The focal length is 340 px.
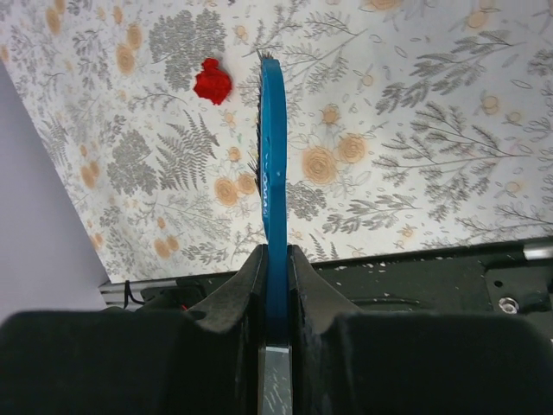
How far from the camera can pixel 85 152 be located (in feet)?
2.05

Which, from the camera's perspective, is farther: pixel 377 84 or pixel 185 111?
pixel 185 111

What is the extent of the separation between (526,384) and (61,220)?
91.2cm

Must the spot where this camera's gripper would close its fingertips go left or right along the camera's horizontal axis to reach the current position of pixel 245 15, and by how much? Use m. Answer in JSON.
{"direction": "left", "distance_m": 0.033}

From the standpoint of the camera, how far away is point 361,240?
362 millimetres

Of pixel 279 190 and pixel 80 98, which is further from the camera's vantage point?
pixel 80 98

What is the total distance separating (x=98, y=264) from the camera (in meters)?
0.82

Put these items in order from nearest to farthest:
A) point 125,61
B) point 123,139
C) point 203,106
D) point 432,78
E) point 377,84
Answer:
point 432,78, point 377,84, point 203,106, point 125,61, point 123,139

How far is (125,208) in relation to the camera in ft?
2.01

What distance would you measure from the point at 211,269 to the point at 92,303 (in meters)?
0.45

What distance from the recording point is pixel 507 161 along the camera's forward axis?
0.863ft

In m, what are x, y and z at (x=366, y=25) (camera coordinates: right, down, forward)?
(0.074, -0.157, 0.285)

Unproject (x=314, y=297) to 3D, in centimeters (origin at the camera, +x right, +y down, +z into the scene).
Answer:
(0.9, 2.3, 9.0)

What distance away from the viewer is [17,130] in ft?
2.42

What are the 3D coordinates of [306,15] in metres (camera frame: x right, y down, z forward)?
(0.024, -0.180, 0.310)

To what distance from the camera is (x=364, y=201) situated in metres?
0.34

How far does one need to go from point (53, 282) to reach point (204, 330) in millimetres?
867

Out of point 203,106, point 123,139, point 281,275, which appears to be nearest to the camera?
point 281,275

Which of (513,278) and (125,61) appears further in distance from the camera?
(125,61)

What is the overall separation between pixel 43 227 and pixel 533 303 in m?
0.87

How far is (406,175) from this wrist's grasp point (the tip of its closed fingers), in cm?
20.7

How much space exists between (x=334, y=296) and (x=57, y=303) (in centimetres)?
84.4

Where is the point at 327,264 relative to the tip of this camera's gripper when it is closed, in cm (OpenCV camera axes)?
(5.8, 4.3, 25.0)

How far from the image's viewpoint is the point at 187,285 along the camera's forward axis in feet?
1.91

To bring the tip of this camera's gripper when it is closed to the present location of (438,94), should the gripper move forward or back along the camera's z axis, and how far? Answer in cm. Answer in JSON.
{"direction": "forward", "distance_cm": 12.4}

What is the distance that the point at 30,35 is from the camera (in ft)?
1.93

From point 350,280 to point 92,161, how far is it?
0.52m
